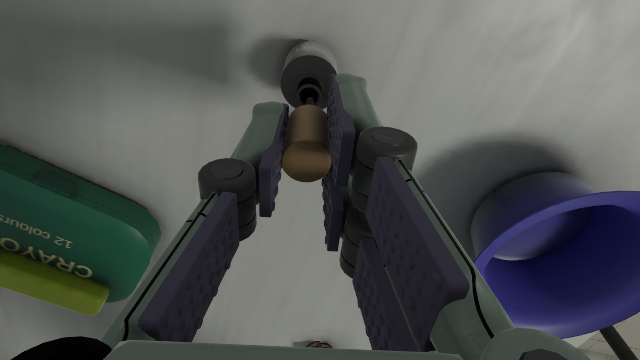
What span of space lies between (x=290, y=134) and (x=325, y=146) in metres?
0.01

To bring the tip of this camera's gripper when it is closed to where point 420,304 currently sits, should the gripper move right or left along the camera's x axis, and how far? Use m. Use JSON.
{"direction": "right", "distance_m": 0.023}

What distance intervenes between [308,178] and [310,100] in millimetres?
52

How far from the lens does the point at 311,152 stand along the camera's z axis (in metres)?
0.12

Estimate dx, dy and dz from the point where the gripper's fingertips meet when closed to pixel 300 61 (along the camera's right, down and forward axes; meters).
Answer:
(-0.004, -0.046, 0.046)

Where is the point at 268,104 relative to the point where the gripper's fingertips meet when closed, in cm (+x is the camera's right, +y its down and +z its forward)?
(-1.4, -1.6, 0.3)

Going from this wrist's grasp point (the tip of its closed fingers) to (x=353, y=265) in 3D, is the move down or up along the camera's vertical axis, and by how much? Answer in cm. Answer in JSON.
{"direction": "down", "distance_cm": 3.7}

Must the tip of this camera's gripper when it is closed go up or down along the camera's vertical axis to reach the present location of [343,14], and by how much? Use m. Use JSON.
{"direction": "up", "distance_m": 0.077}

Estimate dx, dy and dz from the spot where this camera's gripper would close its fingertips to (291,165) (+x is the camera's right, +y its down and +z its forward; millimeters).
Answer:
(-4, 7, -9)

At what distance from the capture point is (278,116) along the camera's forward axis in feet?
0.42

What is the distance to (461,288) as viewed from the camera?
0.05m

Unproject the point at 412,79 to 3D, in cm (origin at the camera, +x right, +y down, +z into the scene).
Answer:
(5.5, -6.0, 21.3)

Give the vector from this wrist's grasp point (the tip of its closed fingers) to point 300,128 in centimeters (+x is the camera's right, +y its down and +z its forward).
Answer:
(-0.2, -0.6, -0.6)

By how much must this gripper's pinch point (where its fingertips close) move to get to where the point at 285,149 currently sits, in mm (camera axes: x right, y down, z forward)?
(-6, 2, -12)

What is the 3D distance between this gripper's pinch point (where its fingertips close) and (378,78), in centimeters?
10.4

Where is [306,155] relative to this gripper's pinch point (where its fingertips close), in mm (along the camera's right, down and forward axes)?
(1, 4, -11)

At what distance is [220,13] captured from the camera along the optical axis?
19.3 centimetres

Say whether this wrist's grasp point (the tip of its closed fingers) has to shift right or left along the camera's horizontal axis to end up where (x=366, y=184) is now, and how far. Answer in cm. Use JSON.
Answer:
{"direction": "right", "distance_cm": 1.7}

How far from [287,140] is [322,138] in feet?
0.04

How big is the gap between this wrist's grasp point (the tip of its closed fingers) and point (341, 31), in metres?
0.10
